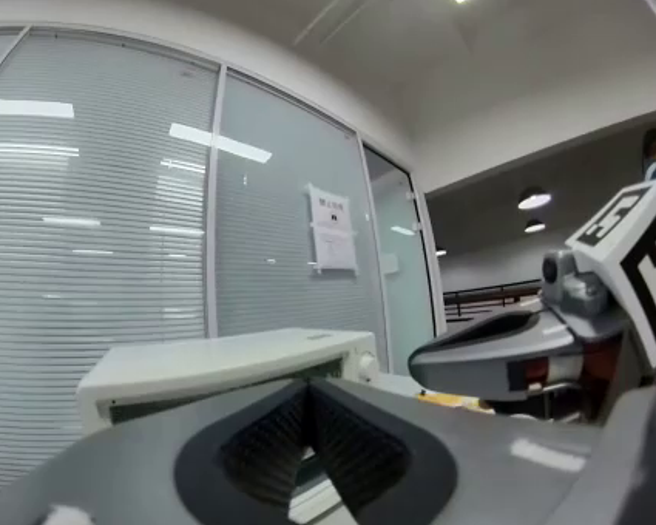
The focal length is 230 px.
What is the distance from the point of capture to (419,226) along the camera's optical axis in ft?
7.36

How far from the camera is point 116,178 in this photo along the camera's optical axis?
1.899 feet

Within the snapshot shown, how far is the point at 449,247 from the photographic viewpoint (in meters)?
6.16

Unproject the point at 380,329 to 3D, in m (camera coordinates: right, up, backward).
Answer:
(0.331, -0.416, -1.415)

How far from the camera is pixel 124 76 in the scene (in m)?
0.60

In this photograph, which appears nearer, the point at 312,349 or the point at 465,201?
the point at 312,349

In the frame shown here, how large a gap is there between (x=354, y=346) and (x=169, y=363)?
0.26 metres

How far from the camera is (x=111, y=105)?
0.57 metres

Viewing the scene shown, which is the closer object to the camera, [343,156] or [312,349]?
[312,349]

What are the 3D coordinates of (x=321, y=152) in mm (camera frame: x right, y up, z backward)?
(-27, 684, -1363)

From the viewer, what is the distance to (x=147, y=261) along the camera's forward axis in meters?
0.62

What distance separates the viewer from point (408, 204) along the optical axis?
7.262ft

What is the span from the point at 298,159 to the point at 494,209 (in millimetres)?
5748

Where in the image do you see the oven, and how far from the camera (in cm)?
[226, 366], 21.9 cm

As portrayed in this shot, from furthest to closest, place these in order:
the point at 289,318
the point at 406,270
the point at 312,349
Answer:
the point at 406,270 → the point at 289,318 → the point at 312,349

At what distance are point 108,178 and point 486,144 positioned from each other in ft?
9.02

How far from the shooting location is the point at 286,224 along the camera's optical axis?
1.06 metres

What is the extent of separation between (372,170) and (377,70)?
4.722 ft
